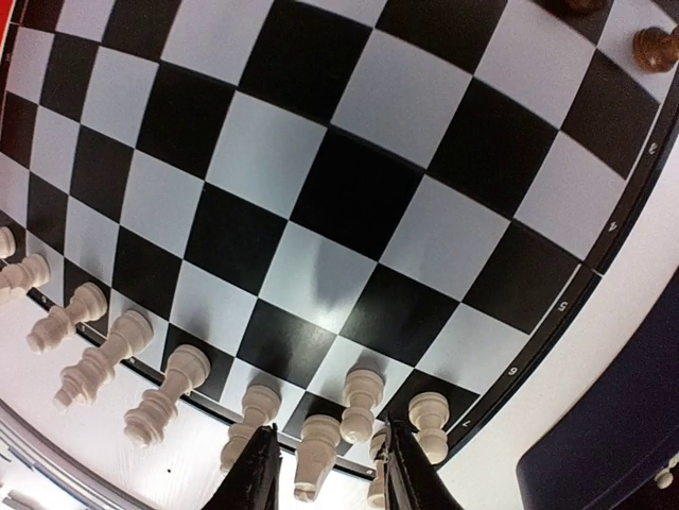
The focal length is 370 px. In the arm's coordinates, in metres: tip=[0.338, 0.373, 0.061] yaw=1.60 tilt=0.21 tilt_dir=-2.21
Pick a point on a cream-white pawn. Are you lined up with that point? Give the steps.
Cream-white pawn: pixel (260, 398)
Where the gripper would land: (347, 359)
Gap right in the picture ≈ -0.035 m
Gap up in the picture ≈ -0.020 m
Picture right, in the arm's axes = (cos(yaw), sin(yaw)) = (cos(1.60), sin(1.60)) = (-0.029, 1.000)
Picture up, in the arm's axes = (-sin(yaw), cos(yaw)) = (-1.000, -0.029)
Move = gap right × picture right + gap up × picture up = -0.035 × (-0.029, 1.000) + (-0.020) × (-1.000, -0.029) = (0.021, -0.034) m
New position = tip + move = (0.338, 0.373) + (0.021, -0.034) = (0.359, 0.339) m
Length of the move = √(0.021² + (-0.034)²) = 0.040 m
Lined up (within 0.02 m)? 0.040 ≥ 0.02, so no
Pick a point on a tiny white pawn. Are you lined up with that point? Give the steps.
Tiny white pawn: pixel (187, 371)
Where the gripper would land: (347, 359)
Gap right in the picture ≈ -0.062 m
Gap up in the picture ≈ -0.006 m
Picture right, in the arm's axes = (cos(yaw), sin(yaw)) = (cos(1.60), sin(1.60)) = (-0.029, 1.000)
Picture up, in the arm's axes = (-sin(yaw), cos(yaw)) = (-1.000, -0.029)
Move = gap right × picture right + gap up × picture up = -0.062 × (-0.029, 1.000) + (-0.006) × (-1.000, -0.029) = (0.008, -0.062) m
New position = tip + move = (0.338, 0.373) + (0.008, -0.062) = (0.346, 0.311) m
Length of the move = √(0.008² + (-0.062)²) = 0.063 m
Lined up (within 0.02 m)? 0.063 ≥ 0.02, so no
